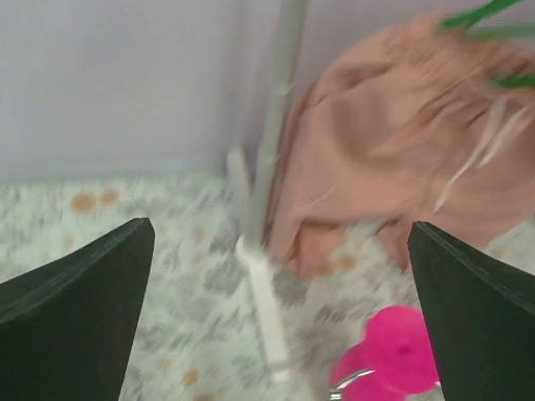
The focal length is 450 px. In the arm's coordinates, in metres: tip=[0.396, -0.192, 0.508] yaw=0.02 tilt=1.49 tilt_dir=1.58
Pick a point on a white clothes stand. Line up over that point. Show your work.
White clothes stand: pixel (260, 192)
Spot straight below the gripper: below the picture
Gap right in the picture ≈ 0.001 m
Gap up in the picture ≈ 0.215 m
Picture right, in the arm's axes = (cos(yaw), sin(yaw)) = (cos(0.02), sin(0.02)) = (1.000, 0.020)
Picture up, in the arm's axes = (-sin(yaw), cos(yaw)) = (-0.020, 1.000)
Move = gap right × picture right + gap up × picture up = 0.001 × (1.000, 0.020) + 0.215 × (-0.020, 1.000) = (-0.003, 0.215) m
Goal = tip + move = (0.396, -0.192) + (-0.003, 0.215) = (0.393, 0.023) m
Distance to move = √((-0.003)² + 0.215²) = 0.215 m
Already lined up (within 0.02 m)? 0.215 ≥ 0.02, so no
